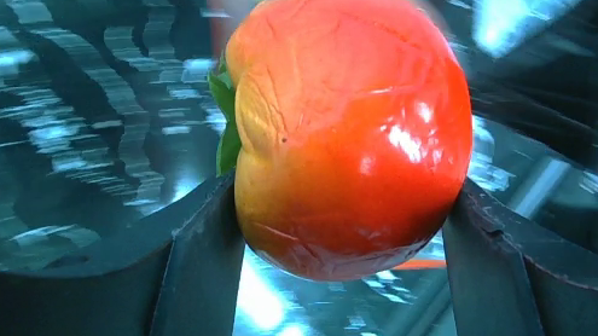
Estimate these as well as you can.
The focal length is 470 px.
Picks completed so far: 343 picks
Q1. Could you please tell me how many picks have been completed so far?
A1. 343 picks

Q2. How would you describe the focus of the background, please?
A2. Blurry, with motion streaks.

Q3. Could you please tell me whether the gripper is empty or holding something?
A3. The gripper appears to be holding something between its dark fingers.

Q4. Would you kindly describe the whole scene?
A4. A shiny red-orange item that looks like a tomato or pepper, with some green at its left edge, sits between two dark gripper fingers. Behind it is a blurry, bluish-grey background with bright reflections and dark areas.

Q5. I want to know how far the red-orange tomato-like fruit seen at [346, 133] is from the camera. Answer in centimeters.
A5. About 10.2 cm.

